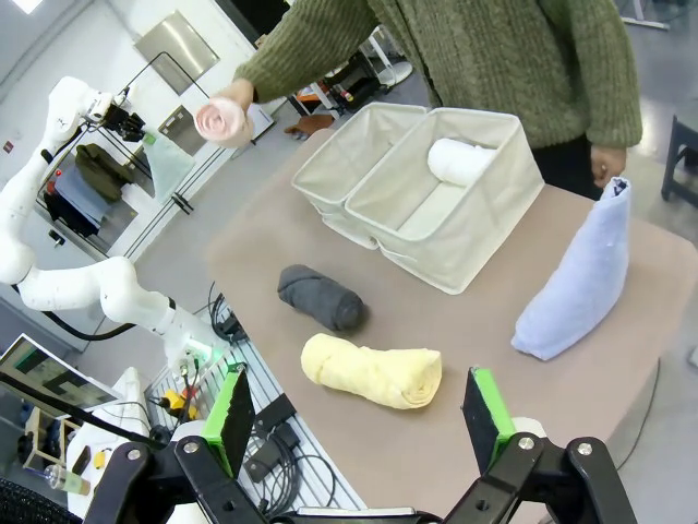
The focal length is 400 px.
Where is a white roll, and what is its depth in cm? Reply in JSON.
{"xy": [460, 162], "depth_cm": 69.4}
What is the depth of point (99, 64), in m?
3.198
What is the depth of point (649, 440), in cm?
93.4
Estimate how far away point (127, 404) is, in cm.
111.1
